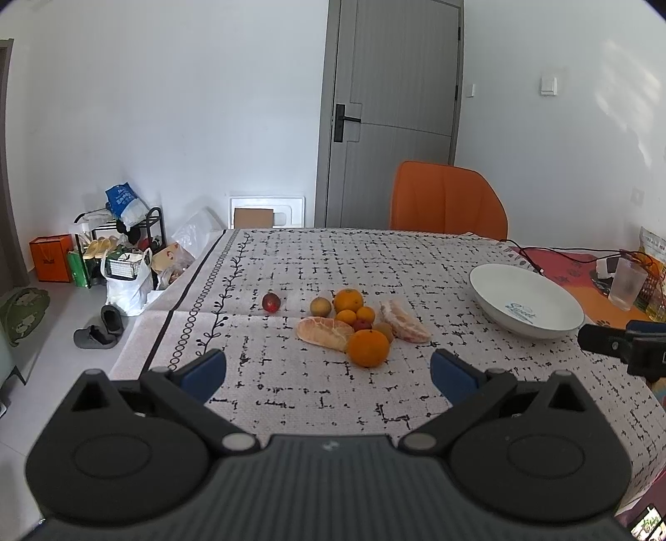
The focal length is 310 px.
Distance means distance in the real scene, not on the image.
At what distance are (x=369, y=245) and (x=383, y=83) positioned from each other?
57.91 inches

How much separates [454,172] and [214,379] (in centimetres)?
109.2

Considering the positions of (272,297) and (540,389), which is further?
(272,297)

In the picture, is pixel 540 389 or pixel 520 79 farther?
pixel 520 79

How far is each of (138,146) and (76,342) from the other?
48.74 inches

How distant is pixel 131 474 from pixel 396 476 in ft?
0.169

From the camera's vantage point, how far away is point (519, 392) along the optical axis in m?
0.078

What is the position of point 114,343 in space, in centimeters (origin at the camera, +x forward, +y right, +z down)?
(128.6, -111.3, 33.8)

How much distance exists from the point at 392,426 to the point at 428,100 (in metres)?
1.950

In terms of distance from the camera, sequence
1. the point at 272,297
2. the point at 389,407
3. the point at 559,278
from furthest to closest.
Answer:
the point at 559,278
the point at 272,297
the point at 389,407

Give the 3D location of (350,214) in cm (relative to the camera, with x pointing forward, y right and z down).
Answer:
(193.1, 12.8, -40.1)

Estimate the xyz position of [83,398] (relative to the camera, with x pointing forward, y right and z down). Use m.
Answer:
(0.063, -0.072, 0.035)

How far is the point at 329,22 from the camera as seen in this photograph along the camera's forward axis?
135.7 centimetres

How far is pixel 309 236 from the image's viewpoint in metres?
0.659

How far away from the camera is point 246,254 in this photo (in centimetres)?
55.1

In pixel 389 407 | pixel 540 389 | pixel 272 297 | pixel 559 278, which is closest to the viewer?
pixel 540 389

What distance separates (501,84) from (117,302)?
2434mm

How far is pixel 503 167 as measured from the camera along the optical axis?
1.330m

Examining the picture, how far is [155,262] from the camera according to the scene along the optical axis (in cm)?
160.4

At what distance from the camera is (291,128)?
1.657 metres

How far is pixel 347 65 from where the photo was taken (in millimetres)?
1504

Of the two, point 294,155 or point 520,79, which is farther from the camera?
point 294,155

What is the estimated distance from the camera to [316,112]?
1.625 meters
